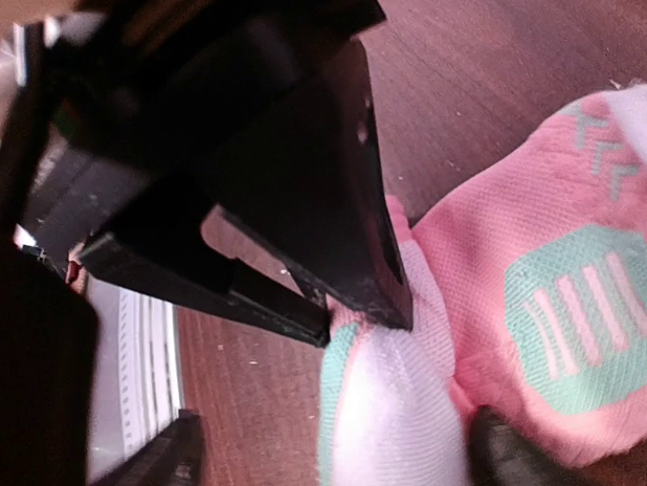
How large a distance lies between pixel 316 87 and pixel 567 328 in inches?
3.29

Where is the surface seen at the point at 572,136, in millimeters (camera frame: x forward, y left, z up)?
(84, -74, 32)

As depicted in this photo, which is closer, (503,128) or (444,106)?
(503,128)

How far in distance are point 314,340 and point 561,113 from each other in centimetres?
10.1

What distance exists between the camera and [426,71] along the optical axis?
0.148 metres

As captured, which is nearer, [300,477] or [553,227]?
[553,227]

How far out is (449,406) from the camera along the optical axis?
0.082 m

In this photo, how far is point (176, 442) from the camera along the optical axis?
0.082 metres

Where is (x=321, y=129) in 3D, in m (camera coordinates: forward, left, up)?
(0.038, 0.000, 0.012)

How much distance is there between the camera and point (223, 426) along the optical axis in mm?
178

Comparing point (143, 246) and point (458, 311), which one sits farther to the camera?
point (458, 311)

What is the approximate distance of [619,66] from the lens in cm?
8.6

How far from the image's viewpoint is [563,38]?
10.3 cm

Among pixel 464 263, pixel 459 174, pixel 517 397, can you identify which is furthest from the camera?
pixel 459 174

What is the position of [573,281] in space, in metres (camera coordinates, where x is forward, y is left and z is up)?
(0.076, -0.064, -0.010)

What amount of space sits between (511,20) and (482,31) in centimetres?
1.5

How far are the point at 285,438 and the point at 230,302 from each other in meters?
0.108

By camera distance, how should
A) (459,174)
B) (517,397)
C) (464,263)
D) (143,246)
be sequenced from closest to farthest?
(143,246), (517,397), (464,263), (459,174)

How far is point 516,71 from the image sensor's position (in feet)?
0.381

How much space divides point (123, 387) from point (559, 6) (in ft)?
1.395

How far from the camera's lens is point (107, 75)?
0.035 metres

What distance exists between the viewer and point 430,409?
0.258 ft
